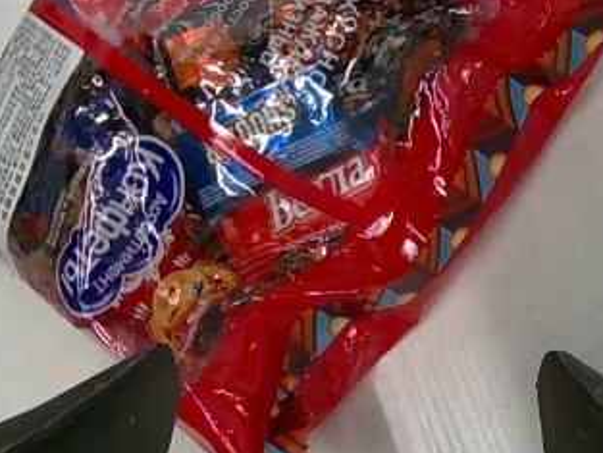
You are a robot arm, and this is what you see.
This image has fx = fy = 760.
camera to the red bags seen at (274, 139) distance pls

approx. 25.6cm

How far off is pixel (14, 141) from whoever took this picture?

approx. 30.4cm

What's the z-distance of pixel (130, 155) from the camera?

approx. 27.4cm

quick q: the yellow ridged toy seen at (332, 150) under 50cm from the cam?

yellow ridged toy not visible

